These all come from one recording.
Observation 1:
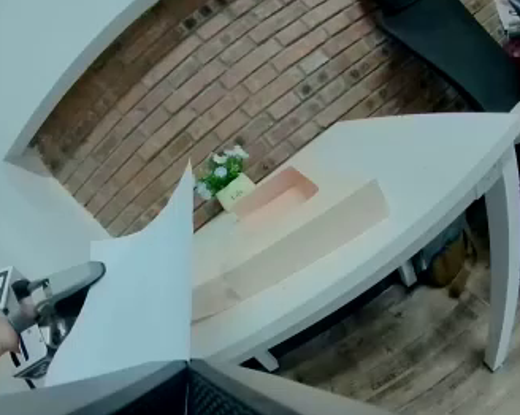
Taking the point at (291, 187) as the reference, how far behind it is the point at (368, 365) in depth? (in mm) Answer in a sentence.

The camera's distance to the point at (368, 365) is greater than its distance to the point at (291, 187) by 210 mm.

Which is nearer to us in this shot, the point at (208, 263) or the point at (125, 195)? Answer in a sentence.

In this photo, of the point at (208, 263) and the point at (125, 195), the one closer to the camera is the point at (208, 263).

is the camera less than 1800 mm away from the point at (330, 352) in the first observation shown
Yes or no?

Yes.

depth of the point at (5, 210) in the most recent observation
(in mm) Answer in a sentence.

The estimated depth of the point at (5, 210) in the most recent observation from the camera is 450 mm.

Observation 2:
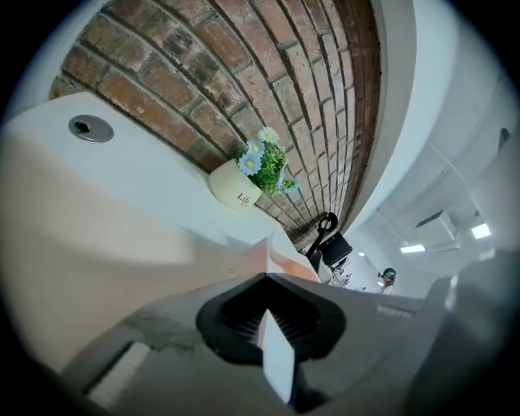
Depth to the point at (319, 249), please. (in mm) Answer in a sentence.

The range from the camera to the point at (319, 249) is 1729 mm.

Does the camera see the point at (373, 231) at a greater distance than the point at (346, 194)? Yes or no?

Yes.

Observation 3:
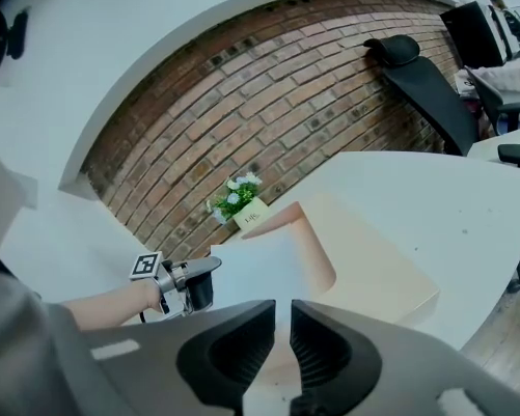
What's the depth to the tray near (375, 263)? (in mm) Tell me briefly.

The depth of the tray near (375, 263) is 101 mm.

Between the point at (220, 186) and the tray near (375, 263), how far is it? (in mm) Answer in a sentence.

The tray near (375, 263) and the point at (220, 186) sit about 553 mm from each other.

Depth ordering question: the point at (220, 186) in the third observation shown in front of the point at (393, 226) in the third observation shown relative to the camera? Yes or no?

No.

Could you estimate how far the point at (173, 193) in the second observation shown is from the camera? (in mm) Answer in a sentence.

The camera sees the point at (173, 193) in the second observation shown at a depth of 145 mm.

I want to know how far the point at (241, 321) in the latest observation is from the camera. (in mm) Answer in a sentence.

From where the picture was taken, the point at (241, 321) in the latest observation is about 69 mm away.

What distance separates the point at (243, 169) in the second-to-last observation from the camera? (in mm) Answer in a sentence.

The camera sees the point at (243, 169) in the second-to-last observation at a depth of 189 mm.

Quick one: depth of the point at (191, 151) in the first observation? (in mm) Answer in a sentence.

The distance from the camera to the point at (191, 151) in the first observation is 773 mm.

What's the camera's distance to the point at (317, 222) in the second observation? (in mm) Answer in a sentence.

Seen from the camera, the point at (317, 222) in the second observation lies at a depth of 1041 mm.

